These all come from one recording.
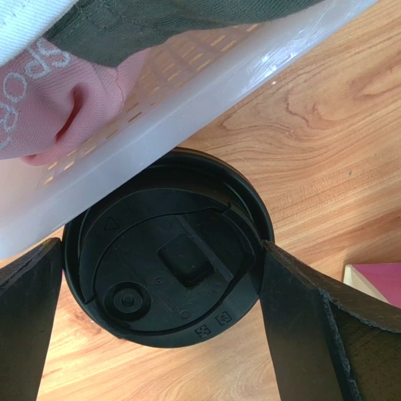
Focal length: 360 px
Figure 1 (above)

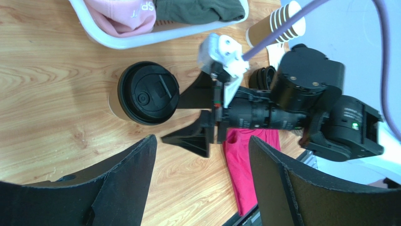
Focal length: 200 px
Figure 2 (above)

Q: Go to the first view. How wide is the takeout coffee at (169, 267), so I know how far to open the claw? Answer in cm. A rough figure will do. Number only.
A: 8
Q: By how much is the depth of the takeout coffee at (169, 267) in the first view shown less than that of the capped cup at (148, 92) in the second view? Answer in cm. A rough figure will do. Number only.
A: 13
